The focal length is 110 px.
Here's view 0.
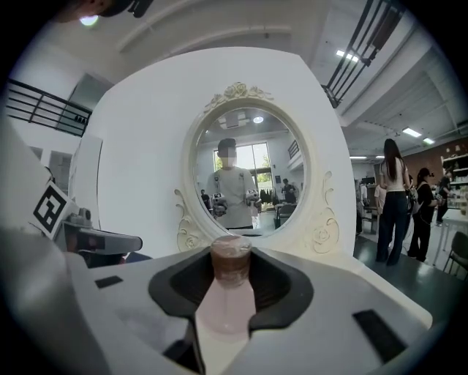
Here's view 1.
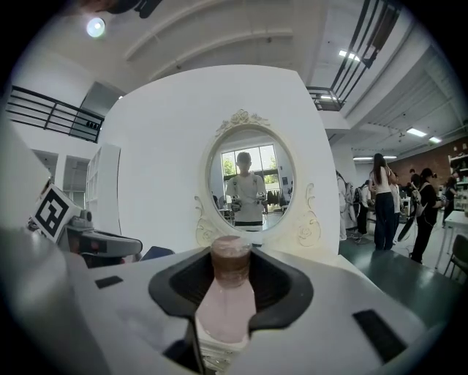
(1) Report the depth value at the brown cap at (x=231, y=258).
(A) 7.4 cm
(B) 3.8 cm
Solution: (A) 7.4 cm
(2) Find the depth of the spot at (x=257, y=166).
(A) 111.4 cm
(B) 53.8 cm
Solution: (B) 53.8 cm
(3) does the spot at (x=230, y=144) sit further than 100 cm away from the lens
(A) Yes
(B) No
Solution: (B) No
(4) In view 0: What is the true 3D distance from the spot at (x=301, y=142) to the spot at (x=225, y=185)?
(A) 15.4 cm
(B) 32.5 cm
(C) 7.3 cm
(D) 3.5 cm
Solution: (B) 32.5 cm
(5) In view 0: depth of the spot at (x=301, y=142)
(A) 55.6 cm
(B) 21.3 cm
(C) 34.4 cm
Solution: (C) 34.4 cm
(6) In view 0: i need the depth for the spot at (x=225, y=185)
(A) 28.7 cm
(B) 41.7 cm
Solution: (B) 41.7 cm
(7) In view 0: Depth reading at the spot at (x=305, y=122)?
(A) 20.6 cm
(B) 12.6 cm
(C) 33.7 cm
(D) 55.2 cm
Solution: (C) 33.7 cm
